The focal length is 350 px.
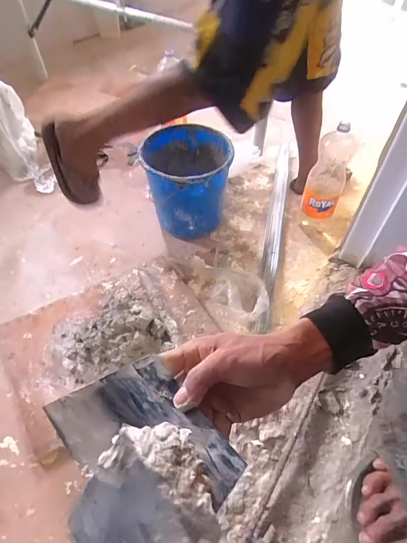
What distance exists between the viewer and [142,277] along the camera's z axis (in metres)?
0.961

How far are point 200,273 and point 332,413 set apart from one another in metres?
0.565

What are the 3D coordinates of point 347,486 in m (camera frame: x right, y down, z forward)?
(0.178, 0.265, 0.427)

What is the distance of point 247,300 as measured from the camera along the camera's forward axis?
0.948 meters

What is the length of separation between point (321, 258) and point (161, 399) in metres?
0.845

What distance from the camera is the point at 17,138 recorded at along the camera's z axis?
130.1cm

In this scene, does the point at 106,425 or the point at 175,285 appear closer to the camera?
the point at 106,425

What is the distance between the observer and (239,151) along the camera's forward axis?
1214mm

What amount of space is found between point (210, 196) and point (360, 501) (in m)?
0.741

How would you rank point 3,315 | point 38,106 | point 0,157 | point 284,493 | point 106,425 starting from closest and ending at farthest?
point 106,425, point 284,493, point 3,315, point 0,157, point 38,106

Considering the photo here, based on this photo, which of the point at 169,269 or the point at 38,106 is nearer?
the point at 169,269

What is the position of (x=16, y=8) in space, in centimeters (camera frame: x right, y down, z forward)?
(-98.6, -138.6, 182.7)

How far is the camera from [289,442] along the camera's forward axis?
473mm

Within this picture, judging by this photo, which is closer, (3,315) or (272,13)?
(272,13)

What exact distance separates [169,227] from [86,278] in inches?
11.20

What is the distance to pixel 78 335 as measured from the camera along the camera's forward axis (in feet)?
2.841

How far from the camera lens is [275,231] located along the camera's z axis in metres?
1.093

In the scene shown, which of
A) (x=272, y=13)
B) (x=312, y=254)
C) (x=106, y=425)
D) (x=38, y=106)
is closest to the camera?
(x=106, y=425)

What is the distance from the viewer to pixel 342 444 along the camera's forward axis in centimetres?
47.7

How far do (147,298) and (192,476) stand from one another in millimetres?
700

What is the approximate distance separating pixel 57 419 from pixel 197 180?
2.311 feet

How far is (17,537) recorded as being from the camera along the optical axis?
64.3 centimetres

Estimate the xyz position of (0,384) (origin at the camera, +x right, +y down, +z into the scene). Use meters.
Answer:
(-0.484, 0.268, 0.827)
